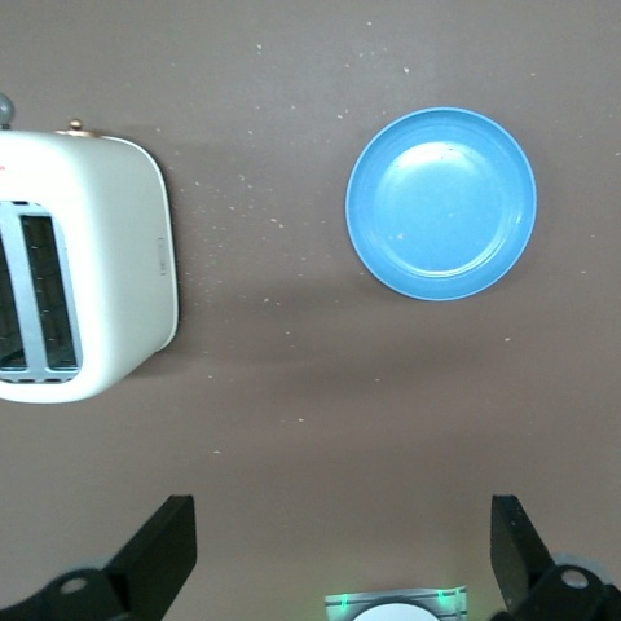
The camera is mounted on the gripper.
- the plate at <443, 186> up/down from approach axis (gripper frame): 16.6 centimeters up
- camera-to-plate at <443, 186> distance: 53.3 centimeters
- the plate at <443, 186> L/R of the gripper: right
